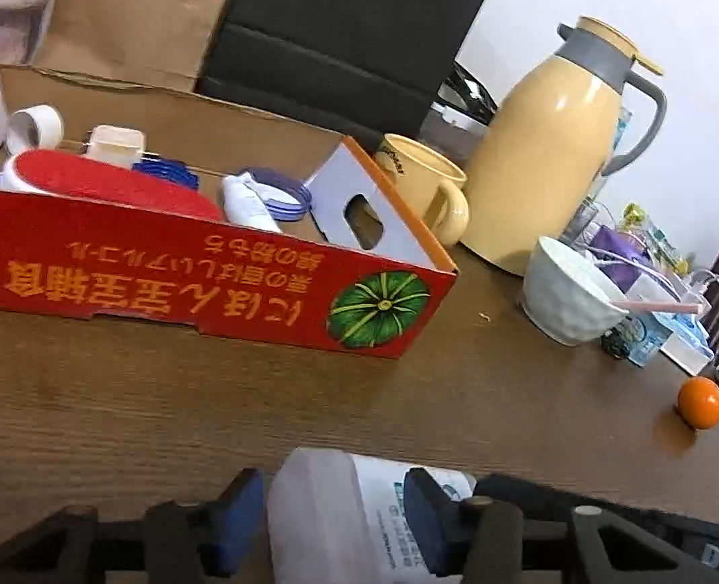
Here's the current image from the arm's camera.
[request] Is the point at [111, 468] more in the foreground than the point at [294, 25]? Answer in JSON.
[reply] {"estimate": true}
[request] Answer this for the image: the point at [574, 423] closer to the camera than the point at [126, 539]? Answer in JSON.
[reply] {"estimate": false}
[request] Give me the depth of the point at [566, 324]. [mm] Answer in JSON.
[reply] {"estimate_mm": 454}
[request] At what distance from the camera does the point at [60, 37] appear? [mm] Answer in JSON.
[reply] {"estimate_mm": 461}
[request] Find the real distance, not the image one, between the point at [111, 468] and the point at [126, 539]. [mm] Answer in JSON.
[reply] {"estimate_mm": 109}
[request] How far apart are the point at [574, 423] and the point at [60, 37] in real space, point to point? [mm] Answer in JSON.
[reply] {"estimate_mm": 666}
